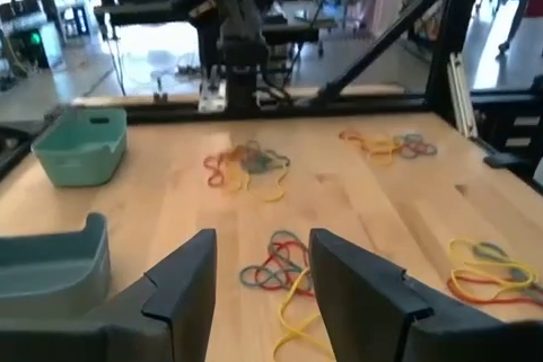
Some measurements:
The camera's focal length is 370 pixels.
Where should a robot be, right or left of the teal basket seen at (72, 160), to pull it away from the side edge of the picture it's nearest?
right

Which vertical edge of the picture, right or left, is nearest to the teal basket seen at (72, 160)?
left

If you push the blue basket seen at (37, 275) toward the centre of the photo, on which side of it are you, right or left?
left

